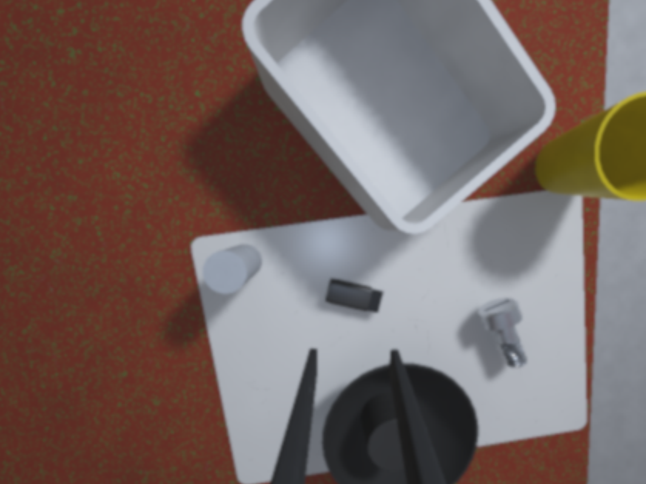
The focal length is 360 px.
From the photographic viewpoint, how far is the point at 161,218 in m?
0.35

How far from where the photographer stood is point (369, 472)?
347mm

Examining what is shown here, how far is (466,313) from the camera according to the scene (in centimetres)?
35.6

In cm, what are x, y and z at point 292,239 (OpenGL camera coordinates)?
(-2.8, -0.2, -35.0)

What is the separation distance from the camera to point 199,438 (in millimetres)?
361

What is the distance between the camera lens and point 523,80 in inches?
10.51

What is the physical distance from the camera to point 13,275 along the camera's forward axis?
350 mm

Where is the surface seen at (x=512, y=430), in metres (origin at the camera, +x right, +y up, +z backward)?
(0.209, -0.210, -0.363)

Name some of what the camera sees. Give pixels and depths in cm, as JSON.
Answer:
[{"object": "bin", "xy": [397, 67], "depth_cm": 34.1}, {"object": "cup", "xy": [628, 151], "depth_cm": 30.6}, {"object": "bowl", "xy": [441, 421], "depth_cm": 35.2}, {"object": "bolt", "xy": [504, 322], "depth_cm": 31.9}, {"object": "plug", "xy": [353, 295], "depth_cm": 34.0}, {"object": "cylinder", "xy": [232, 267], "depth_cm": 27.3}]

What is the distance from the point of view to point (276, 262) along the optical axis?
0.35m

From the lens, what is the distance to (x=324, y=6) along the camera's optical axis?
317 mm
